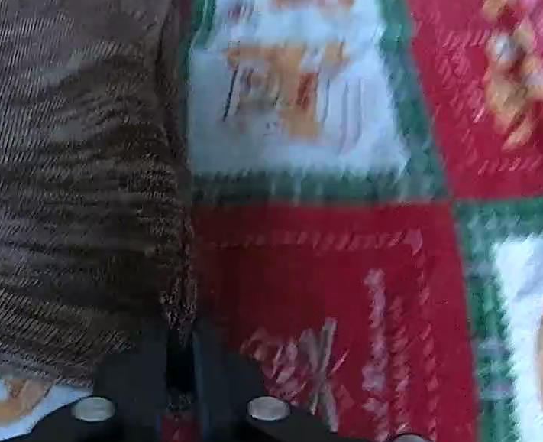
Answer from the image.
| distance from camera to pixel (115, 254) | 127 millimeters |
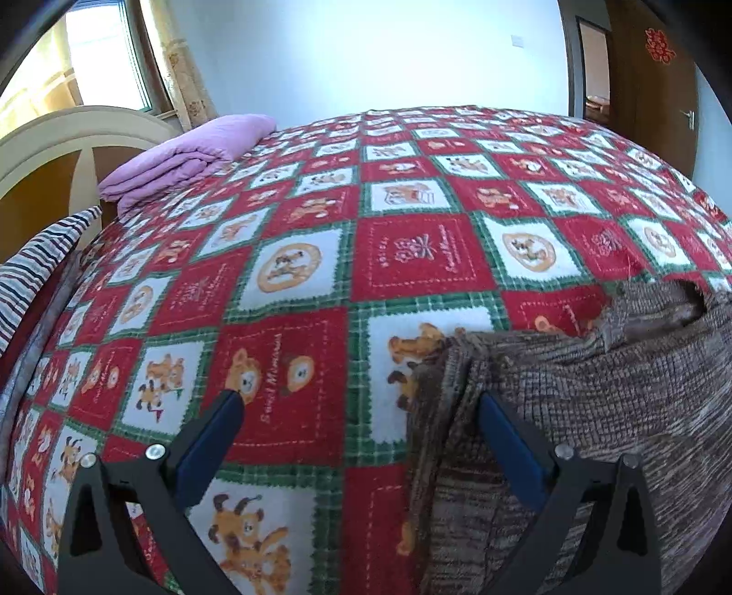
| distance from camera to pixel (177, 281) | 247 millimeters |
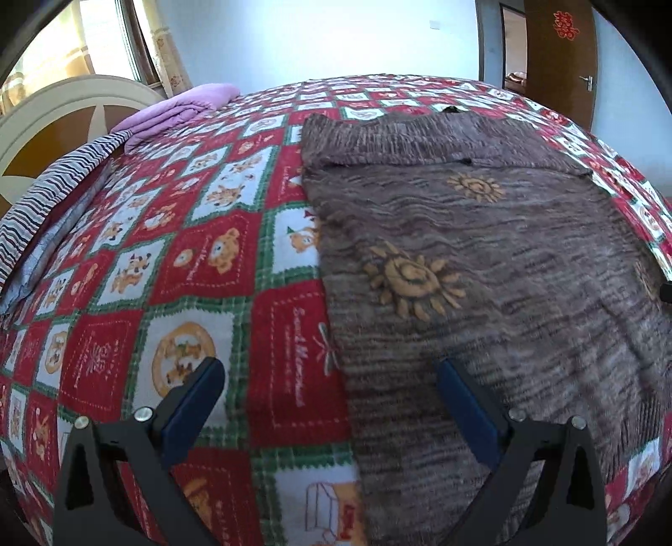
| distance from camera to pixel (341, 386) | 116 millimeters |
